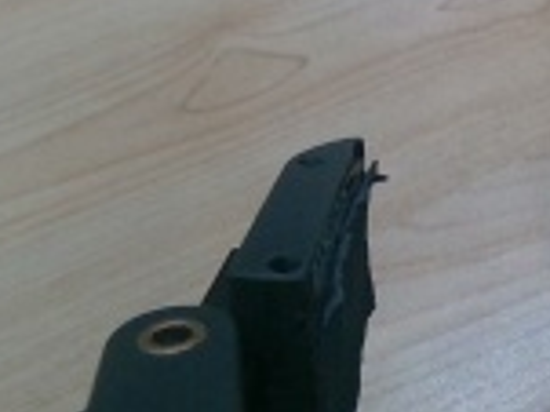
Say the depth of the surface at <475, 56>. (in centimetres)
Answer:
19.0 centimeters.
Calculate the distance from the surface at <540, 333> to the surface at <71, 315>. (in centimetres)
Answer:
9.4 centimeters.
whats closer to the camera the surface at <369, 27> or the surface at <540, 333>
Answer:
The surface at <540, 333>.
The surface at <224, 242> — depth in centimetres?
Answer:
17.3 centimeters.
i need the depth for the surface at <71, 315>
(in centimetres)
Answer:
16.9 centimeters.
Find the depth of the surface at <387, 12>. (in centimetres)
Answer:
19.9 centimeters.
